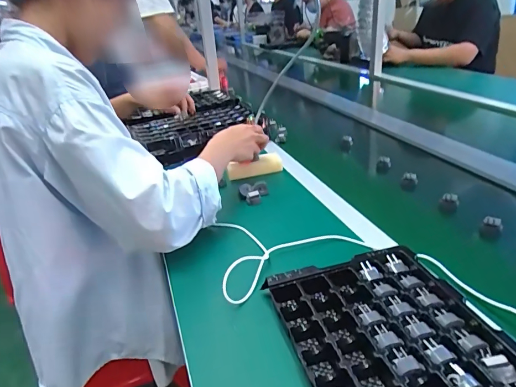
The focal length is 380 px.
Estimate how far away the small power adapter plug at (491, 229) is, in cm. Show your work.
Edges: (490, 216), (490, 240)
Actual size ≈ 3.8 cm
Size in the image = 240 − 216 = 24 px
Depth = focal length × actual size ÷ size in the image = 380 × 3.8 ÷ 24 = 60.2 cm
